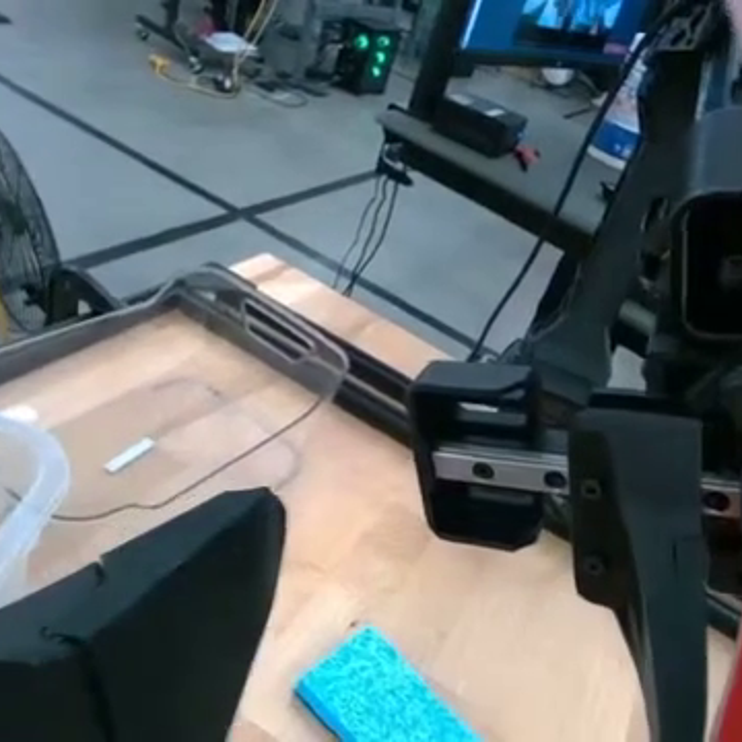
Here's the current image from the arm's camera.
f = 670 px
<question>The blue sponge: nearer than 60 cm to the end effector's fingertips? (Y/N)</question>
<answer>Y</answer>
